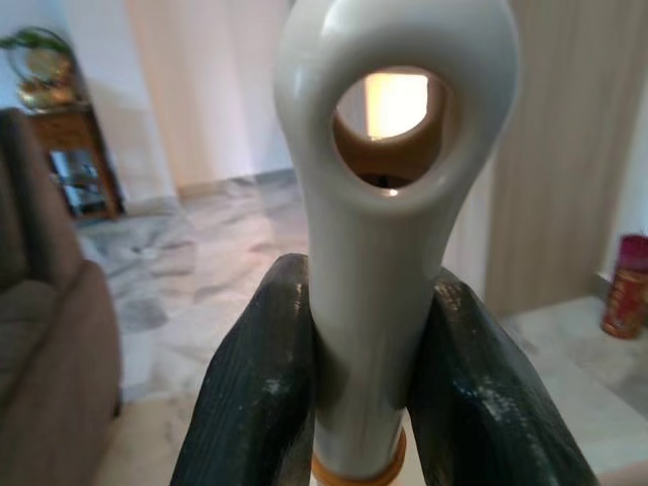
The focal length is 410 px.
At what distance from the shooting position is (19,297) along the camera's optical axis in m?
0.77

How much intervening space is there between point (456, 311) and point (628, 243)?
4.343 ft

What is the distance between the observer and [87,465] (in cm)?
83.0

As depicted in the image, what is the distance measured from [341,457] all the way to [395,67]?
7.7 cm

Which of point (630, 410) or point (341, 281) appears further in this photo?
point (630, 410)

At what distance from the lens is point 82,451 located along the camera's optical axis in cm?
81.4

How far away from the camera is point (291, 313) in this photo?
0.221 ft

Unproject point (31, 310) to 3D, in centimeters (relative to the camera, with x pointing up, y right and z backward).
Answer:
(-12.6, -55.2, -76.5)

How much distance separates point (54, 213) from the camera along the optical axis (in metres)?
0.88

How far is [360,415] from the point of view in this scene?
7.8 cm

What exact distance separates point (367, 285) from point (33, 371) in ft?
3.00

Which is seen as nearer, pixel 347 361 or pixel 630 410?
pixel 347 361

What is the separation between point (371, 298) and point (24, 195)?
38.07 inches

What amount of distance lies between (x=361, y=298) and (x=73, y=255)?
103.5cm

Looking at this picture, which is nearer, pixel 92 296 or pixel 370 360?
pixel 370 360

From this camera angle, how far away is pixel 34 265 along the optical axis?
814 millimetres

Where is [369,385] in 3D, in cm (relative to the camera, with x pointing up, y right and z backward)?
(-2.5, 0.7, -7.3)

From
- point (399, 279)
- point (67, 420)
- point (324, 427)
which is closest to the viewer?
point (399, 279)

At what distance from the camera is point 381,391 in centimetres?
7.4

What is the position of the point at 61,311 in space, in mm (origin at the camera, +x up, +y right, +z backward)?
(-135, -525, -807)

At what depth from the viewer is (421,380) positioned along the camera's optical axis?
0.08m

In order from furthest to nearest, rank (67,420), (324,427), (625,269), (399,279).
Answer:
(625,269) > (67,420) > (324,427) > (399,279)
